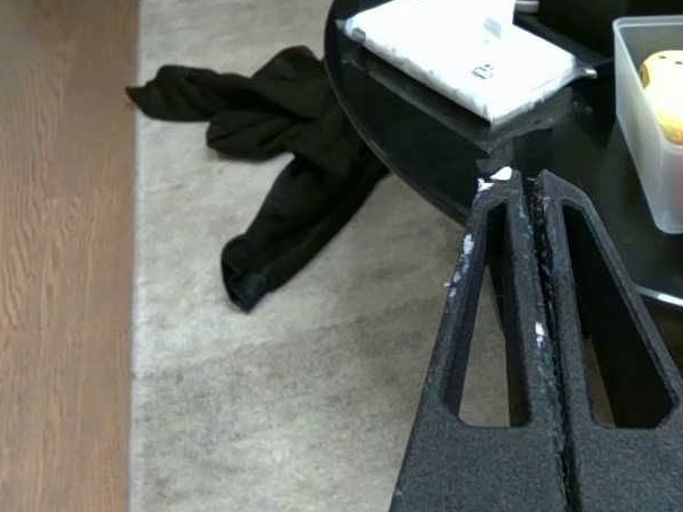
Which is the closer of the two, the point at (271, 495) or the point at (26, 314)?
The point at (271, 495).
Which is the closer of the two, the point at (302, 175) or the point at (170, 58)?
The point at (302, 175).
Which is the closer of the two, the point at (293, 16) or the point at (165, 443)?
The point at (165, 443).
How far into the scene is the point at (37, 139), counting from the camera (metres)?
1.451 meters.
